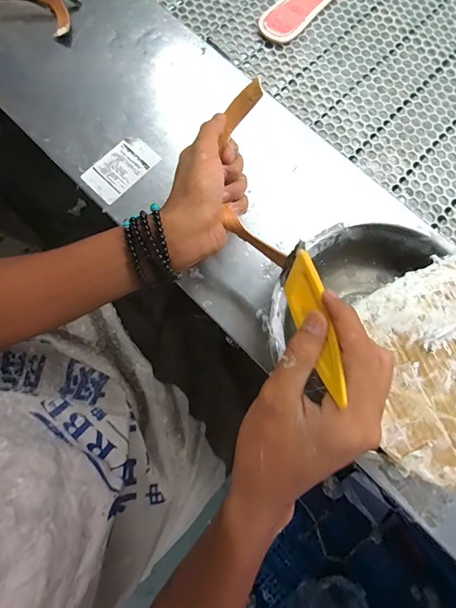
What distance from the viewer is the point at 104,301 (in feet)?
1.098

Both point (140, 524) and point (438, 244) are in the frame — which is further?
point (140, 524)

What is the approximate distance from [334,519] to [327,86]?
1023 mm

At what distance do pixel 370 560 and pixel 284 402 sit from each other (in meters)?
1.025

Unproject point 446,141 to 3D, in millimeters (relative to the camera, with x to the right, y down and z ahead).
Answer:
(287, -216, 428)

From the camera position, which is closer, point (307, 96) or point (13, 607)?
point (13, 607)

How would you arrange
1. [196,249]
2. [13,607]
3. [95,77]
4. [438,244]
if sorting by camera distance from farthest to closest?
[95,77] → [438,244] → [196,249] → [13,607]

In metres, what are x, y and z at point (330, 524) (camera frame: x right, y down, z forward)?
(0.259, 0.525, 1.042)

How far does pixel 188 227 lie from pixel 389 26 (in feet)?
1.484

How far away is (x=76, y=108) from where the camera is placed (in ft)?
1.296

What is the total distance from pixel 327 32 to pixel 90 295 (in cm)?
47.0

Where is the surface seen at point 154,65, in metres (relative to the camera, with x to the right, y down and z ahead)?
(-0.094, -0.303, 0.406)

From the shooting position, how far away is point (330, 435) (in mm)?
218

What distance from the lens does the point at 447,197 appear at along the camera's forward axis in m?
0.422

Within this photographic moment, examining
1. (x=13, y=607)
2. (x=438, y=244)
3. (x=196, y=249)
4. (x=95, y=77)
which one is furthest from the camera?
(x=95, y=77)

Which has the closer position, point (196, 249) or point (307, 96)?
point (196, 249)

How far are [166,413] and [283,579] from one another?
2.556 ft

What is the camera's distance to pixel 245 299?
0.388 meters

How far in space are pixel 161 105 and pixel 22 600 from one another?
42.5 centimetres

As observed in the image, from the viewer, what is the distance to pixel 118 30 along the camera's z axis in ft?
1.328

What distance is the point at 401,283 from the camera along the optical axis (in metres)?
0.323

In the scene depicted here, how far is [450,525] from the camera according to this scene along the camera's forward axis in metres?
0.370

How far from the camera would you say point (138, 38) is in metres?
0.405
